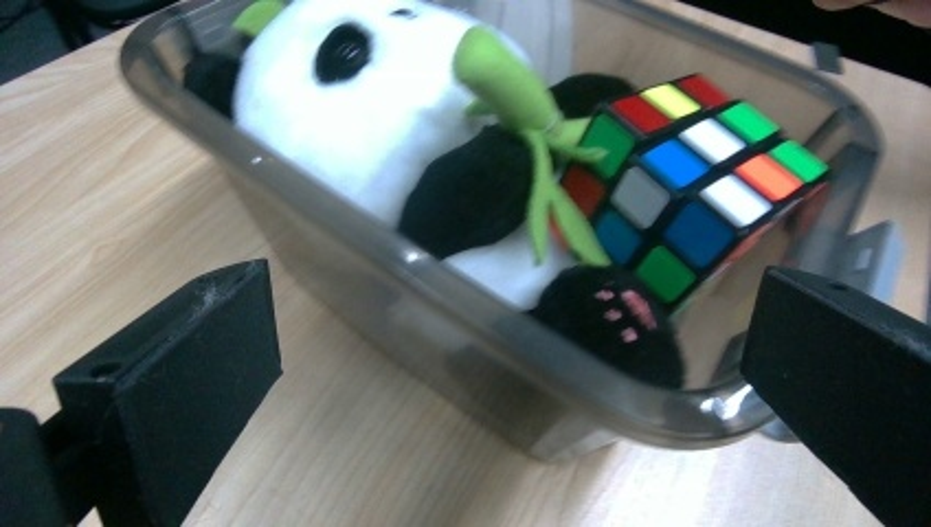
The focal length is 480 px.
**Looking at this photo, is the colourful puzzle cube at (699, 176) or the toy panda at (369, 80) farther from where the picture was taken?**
the toy panda

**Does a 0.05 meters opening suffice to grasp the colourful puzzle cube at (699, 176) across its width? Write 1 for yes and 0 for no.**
0

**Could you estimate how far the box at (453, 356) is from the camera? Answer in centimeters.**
around 17.0 centimeters

